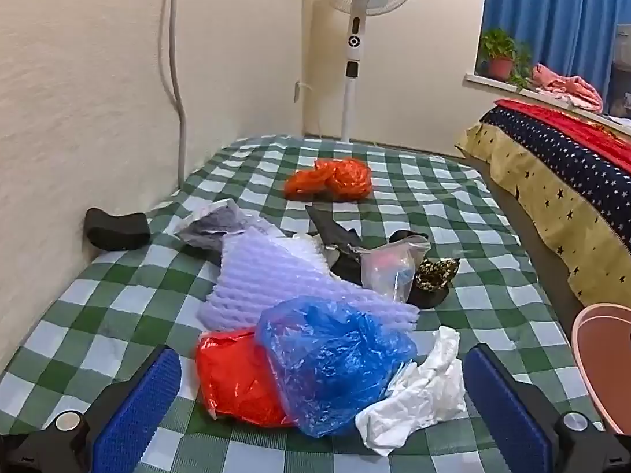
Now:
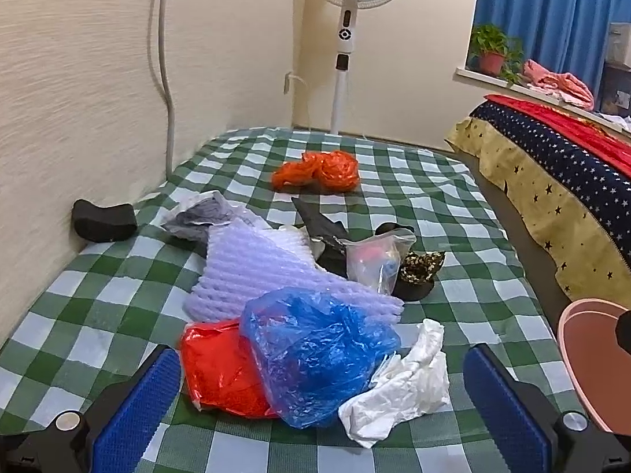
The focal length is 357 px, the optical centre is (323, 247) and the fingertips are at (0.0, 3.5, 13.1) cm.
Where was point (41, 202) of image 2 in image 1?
[51, 211]
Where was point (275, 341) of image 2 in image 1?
[291, 350]
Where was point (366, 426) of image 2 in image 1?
[383, 434]
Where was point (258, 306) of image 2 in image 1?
[274, 315]
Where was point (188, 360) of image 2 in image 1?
[203, 369]
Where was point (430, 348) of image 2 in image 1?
[446, 355]
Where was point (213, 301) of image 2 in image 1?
[228, 310]
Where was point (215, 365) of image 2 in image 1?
[230, 374]
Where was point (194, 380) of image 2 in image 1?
[209, 389]
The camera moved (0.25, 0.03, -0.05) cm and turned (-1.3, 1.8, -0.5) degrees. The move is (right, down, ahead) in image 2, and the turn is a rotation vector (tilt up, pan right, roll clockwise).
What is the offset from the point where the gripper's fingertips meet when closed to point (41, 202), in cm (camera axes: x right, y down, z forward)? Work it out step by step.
Same point in image 1: (51, 211)
Lens distortion: too large to triangulate
Estimated depth ≈ 22.5 cm
Right of the camera ≈ -23.3 cm
Down from the camera ≈ -3.7 cm
Offset = (right, down, depth) − fingertips = (-23.3, -3.7, 22.5) − (0.0, 3.5, 13.1) = (-23.3, -7.2, 9.4) cm
Between the fingers? no
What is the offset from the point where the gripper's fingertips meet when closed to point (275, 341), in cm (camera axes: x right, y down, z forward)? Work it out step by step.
Same point in image 1: (291, 350)
Lens distortion: small
With the camera's turn undone = (291, 350) rotated by (1.3, -1.8, 0.5) degrees = (279, 341)
Parallax in x = 279 − 275 = 4 px, too small to triangulate
Estimated depth ≈ 19.1 cm
Right of the camera ≈ -2.6 cm
Down from the camera ≈ 5.2 cm
Offset = (right, down, depth) − fingertips = (-2.6, 5.2, 19.1) − (0.0, 3.5, 13.1) = (-2.6, 1.7, 6.0) cm
Between the fingers? no
